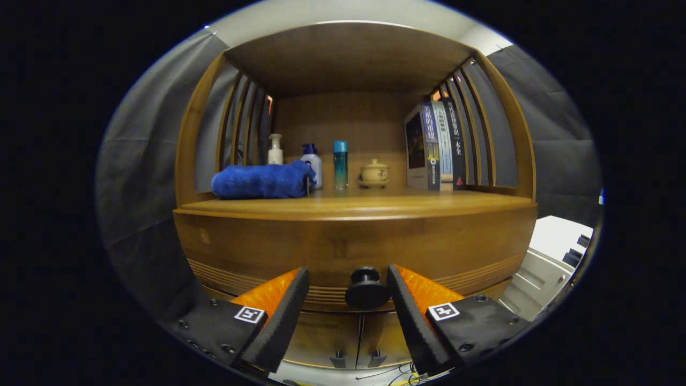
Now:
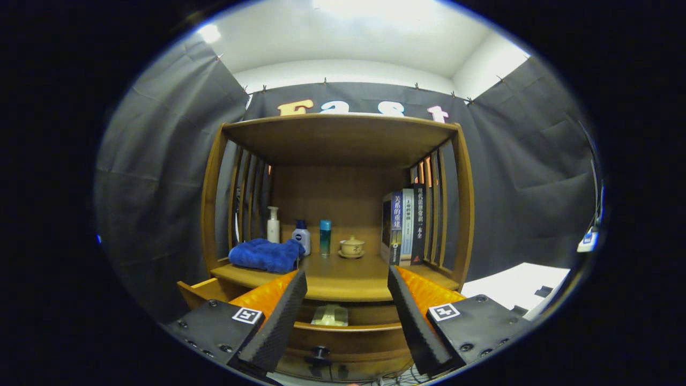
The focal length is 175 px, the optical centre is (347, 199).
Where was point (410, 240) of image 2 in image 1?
[449, 156]
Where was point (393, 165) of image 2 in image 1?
[411, 89]
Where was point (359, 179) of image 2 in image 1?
[375, 104]
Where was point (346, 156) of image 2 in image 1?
[359, 75]
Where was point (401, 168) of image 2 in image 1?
[420, 94]
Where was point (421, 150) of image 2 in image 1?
[441, 69]
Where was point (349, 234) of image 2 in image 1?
[369, 159]
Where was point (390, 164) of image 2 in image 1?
[409, 87]
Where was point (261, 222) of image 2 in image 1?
[261, 155]
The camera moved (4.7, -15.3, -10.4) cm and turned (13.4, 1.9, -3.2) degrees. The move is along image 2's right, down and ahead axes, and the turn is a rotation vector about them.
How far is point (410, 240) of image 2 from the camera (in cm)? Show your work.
Match in image 1: (449, 156)
Lens distortion: too large to triangulate
Depth by eye ≈ 48.5 cm
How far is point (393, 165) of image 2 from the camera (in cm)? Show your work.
Match in image 1: (411, 89)
Lens distortion: too large to triangulate
Depth by eye ≈ 65.2 cm
